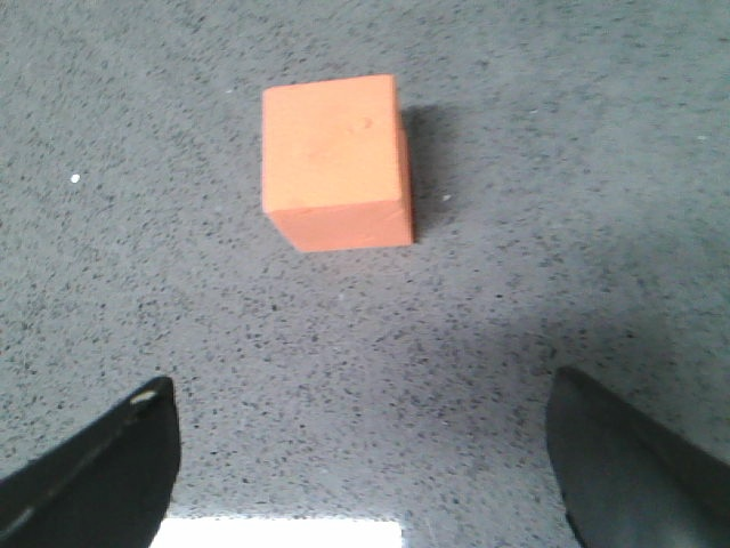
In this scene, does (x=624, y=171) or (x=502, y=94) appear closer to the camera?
(x=624, y=171)

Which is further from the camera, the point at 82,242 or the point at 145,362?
the point at 82,242

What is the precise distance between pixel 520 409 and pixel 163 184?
226 millimetres

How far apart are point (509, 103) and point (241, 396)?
0.207 meters

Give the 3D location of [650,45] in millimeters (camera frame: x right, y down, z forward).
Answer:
(153, -114, 299)

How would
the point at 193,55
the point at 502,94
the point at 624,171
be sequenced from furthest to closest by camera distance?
the point at 193,55, the point at 502,94, the point at 624,171

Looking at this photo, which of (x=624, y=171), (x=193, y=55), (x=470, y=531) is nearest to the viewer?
(x=470, y=531)

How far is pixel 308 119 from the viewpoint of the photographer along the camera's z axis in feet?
0.809

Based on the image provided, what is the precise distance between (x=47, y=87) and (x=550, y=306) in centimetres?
32.7

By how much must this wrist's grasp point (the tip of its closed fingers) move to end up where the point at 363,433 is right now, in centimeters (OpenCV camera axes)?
(-0.2, 5.0, 15.1)

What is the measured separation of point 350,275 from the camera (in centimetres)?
29.0

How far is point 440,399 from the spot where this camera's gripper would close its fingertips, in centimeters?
15.7

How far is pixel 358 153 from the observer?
0.239 m

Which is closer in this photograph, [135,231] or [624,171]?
[624,171]

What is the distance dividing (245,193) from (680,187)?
0.730 ft

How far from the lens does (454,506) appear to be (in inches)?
9.94

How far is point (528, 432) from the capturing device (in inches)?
10.09

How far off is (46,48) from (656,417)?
1.338 ft

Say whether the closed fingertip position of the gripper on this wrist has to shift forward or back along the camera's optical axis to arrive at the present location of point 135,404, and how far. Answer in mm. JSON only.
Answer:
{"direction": "back", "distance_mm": 18}

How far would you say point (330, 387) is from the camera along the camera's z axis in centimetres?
27.5

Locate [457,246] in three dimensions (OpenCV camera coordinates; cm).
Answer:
(4.9, -0.8, 28.5)

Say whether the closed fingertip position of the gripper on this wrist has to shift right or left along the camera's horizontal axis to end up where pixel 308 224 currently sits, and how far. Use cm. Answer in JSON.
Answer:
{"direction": "left", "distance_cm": 2.7}

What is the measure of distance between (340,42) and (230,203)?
11.5cm

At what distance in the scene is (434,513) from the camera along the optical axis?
0.253 m

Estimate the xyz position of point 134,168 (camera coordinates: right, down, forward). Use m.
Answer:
(-0.132, -0.054, 0.328)

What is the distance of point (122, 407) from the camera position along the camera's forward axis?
0.325ft

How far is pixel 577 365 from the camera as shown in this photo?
26.1 centimetres
